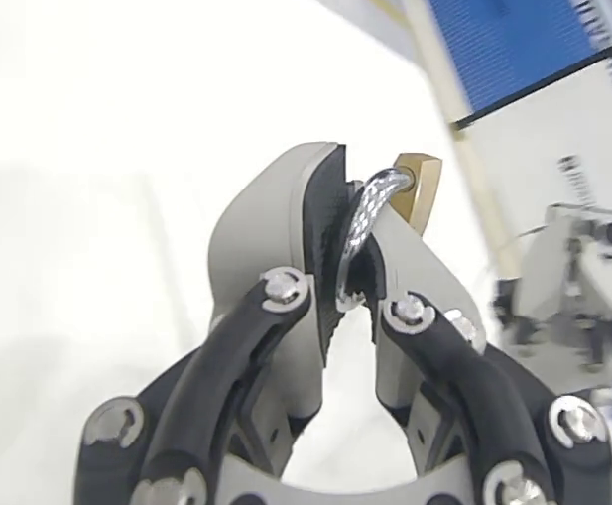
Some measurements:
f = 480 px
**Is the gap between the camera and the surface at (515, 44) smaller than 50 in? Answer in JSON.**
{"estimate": false}

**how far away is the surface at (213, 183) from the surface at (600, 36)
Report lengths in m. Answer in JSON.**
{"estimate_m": 3.080}

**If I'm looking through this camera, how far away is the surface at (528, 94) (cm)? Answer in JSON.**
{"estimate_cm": 278.0}

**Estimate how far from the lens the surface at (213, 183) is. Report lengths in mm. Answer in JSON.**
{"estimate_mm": 312}

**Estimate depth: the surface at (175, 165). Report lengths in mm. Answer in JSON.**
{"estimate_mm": 291}

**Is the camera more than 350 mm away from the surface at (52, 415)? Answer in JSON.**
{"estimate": false}

